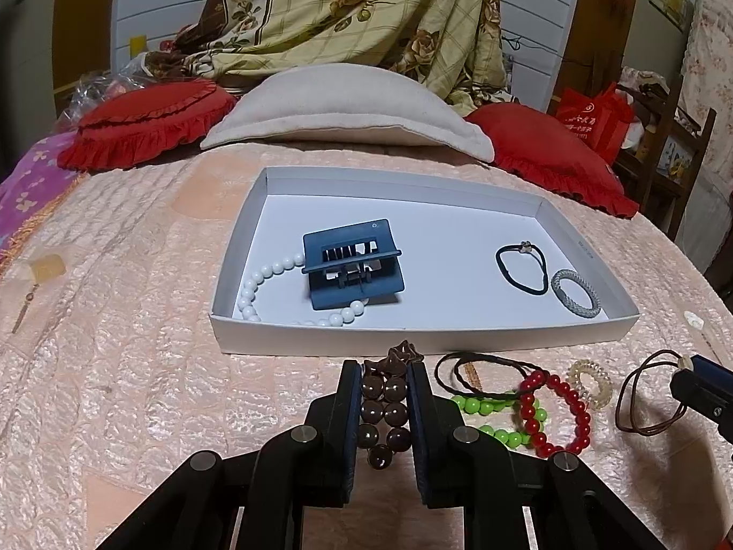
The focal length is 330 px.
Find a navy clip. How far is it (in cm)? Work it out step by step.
Location: (352, 271)
Endpoints: (306, 274), (400, 253)
Size in pixels = √((400 − 306)² + (274 − 253)²) = 96 px
Real size ≈ 6.6 cm
Distance = focal length × real size / size in pixels = 330 × 6.6 / 96 = 22.7 cm
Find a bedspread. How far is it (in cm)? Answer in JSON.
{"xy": [119, 400], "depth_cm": 14.3}
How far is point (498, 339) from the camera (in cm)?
20.4
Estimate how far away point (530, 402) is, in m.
0.175
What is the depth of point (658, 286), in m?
0.339
